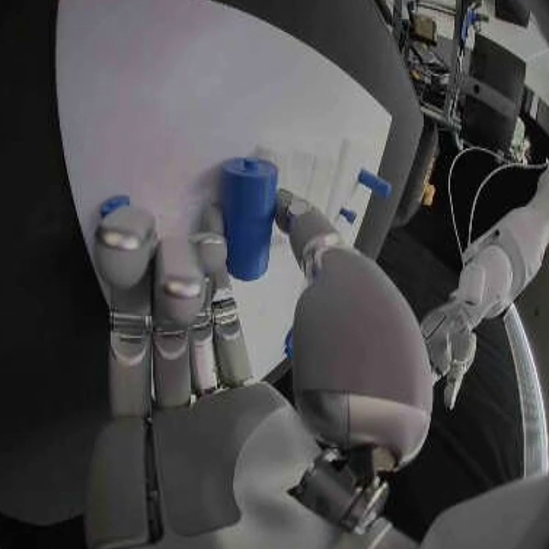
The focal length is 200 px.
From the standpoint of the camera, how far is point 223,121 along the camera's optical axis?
0.092 meters

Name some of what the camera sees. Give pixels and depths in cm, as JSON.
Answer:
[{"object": "stubby blue plastic cylinder", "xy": [251, 220], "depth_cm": 10.7}]

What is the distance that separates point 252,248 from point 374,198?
0.330 metres

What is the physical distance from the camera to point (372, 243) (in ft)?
1.644

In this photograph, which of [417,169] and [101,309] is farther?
[417,169]

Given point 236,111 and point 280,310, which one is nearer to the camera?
point 236,111

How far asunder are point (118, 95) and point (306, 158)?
13.5 centimetres

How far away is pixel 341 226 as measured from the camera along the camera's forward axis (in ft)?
0.844

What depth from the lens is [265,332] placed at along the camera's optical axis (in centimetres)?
24.8

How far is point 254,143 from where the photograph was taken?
112 mm

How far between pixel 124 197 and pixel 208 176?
0.157ft

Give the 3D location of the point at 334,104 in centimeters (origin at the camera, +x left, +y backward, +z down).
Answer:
(-5.5, -14.2, -11.8)

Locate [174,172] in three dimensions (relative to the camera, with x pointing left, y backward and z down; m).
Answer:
(0.051, -0.087, -0.043)

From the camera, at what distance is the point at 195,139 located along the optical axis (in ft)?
0.283

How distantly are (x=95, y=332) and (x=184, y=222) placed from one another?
86mm

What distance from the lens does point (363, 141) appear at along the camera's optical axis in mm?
202

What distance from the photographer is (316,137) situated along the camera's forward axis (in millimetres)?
146

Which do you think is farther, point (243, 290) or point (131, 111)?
point (243, 290)
